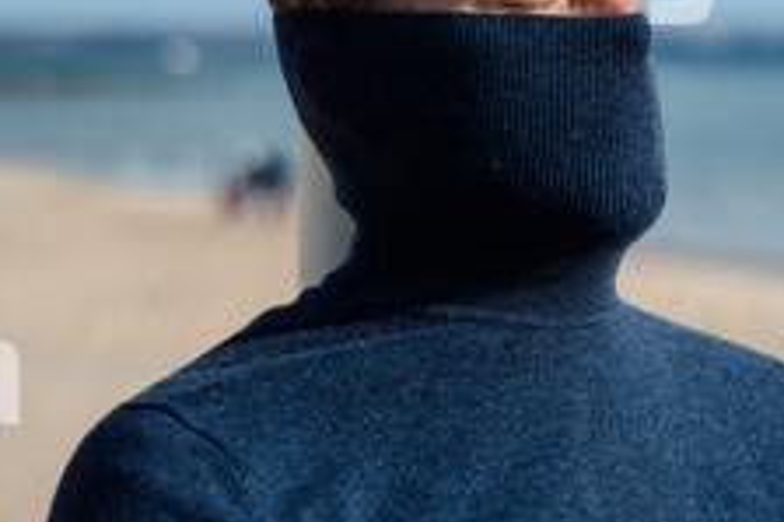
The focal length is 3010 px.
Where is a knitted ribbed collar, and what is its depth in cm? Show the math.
Position in the image: (481, 152)
Edge pixels: (288, 89), (659, 208)
Apparent span = √((659 - 288)² + (208 - 89)²) = 390 px
Actual span ≈ 20.0 cm
Distance = focal length × actual span / apparent span = 3010 × 20.0 / 390 = 154.4 cm
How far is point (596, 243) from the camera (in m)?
1.56
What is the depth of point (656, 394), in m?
1.59
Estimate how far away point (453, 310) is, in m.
1.55
